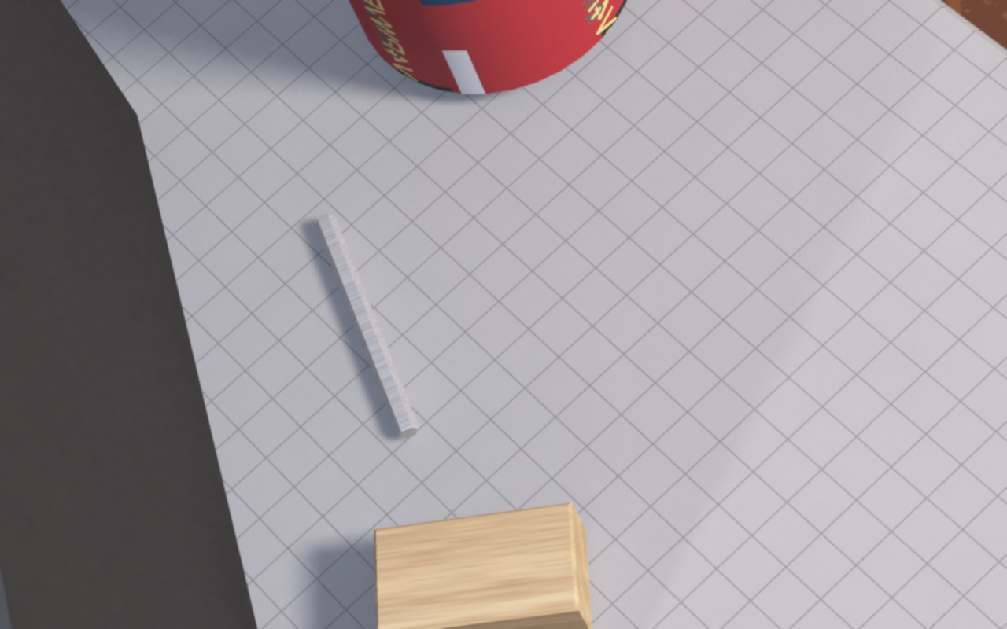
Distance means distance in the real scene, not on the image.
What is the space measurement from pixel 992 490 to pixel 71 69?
22.3 centimetres

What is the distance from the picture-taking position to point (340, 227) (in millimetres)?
630

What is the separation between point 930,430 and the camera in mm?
573

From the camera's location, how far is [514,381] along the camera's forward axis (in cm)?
60.1

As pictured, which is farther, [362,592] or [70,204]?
[362,592]

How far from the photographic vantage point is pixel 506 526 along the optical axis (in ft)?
1.86

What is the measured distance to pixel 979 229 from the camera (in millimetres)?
592

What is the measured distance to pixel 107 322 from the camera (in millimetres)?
546

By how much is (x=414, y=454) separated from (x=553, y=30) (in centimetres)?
10.3

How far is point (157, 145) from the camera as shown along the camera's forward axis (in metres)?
0.65

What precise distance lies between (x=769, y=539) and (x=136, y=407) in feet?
0.45

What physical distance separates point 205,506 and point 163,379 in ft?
0.10

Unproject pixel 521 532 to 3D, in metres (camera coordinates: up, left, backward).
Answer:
(-0.046, -0.004, -0.566)

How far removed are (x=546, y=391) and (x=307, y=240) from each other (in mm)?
73

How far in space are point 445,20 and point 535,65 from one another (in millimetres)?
30

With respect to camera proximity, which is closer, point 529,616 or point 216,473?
point 529,616

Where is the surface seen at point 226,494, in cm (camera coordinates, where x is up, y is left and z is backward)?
(-4.1, 6.3, -60.5)

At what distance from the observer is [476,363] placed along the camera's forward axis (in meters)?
0.61

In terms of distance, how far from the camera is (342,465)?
60.2cm

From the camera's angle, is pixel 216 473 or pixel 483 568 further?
pixel 216 473

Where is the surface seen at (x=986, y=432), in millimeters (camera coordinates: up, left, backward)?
(-25, -103, -570)
